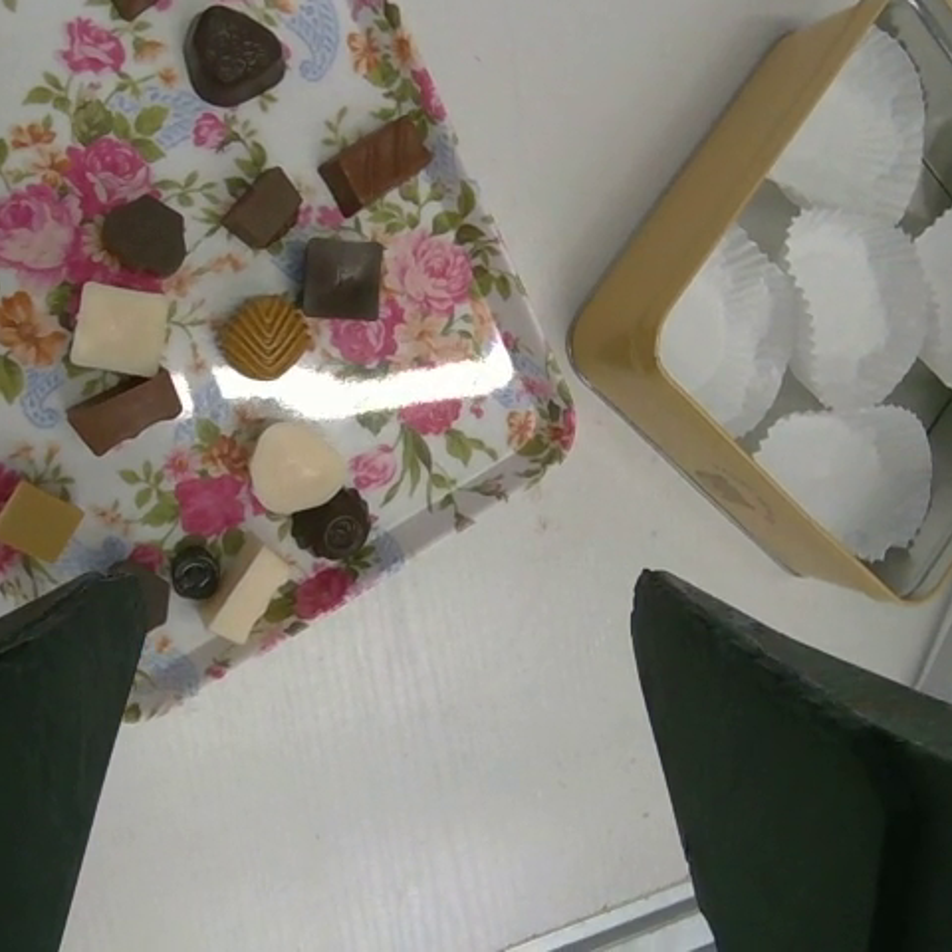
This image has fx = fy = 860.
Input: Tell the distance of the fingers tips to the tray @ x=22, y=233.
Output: I'd put it at 8.1 inches.
